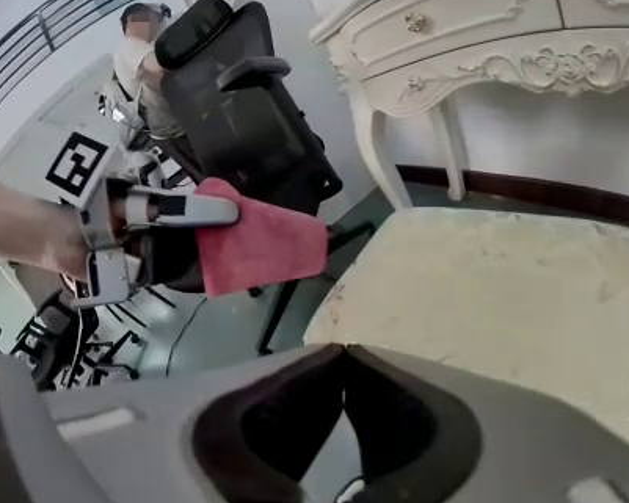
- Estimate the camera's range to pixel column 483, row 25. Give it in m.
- 0.188 meters
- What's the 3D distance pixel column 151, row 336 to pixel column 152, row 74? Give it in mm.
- 1567 millimeters
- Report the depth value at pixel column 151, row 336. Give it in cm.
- 148.4 centimeters
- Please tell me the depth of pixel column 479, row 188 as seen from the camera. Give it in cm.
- 82.3 centimeters
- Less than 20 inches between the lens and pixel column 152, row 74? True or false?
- False
